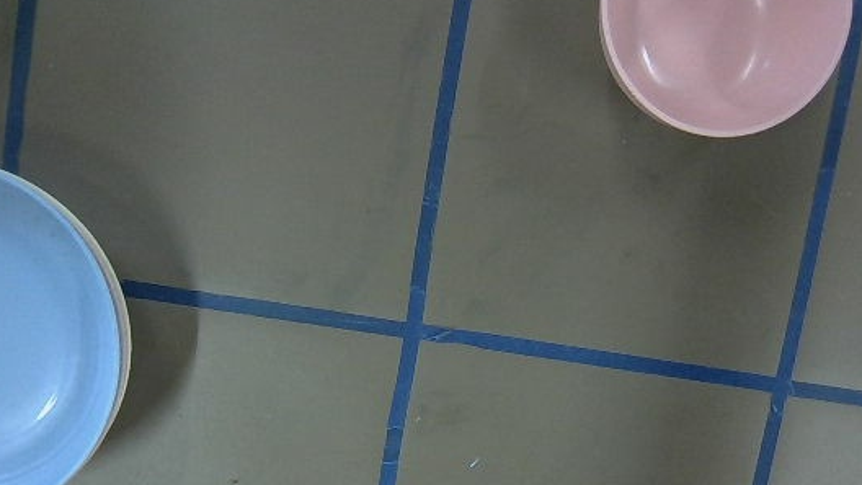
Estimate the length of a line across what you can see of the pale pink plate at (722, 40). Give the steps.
Real span ≈ 13.2 cm
Edge pixels: (603, 43), (844, 43)
Span in the image = 844 - 603 = 241 px
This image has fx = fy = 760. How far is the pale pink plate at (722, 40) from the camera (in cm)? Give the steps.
Depth = focal length · real span / span in the image = 760 · 13.2 / 241 = 41.6 cm
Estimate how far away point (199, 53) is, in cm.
43.6
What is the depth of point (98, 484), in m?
0.467
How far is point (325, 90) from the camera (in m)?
0.443
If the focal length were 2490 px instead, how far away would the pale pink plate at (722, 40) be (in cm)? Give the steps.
Depth = focal length · real span / span in the image = 2490 · 13.2 / 241 = 136.4 cm
